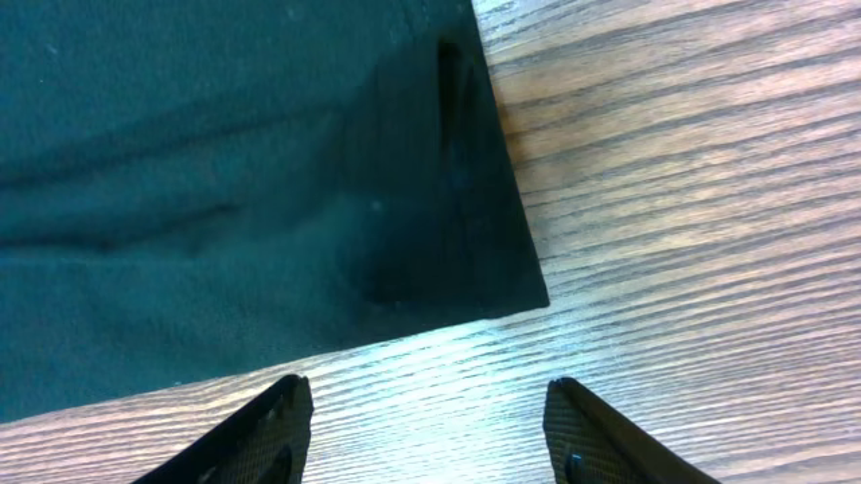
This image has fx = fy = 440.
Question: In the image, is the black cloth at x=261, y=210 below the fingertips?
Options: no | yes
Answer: no

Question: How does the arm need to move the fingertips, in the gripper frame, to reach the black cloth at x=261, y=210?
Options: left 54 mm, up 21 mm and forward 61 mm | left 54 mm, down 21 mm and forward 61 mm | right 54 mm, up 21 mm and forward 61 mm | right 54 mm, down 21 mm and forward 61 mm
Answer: left 54 mm, up 21 mm and forward 61 mm

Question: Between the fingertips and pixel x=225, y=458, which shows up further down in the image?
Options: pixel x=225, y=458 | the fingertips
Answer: pixel x=225, y=458

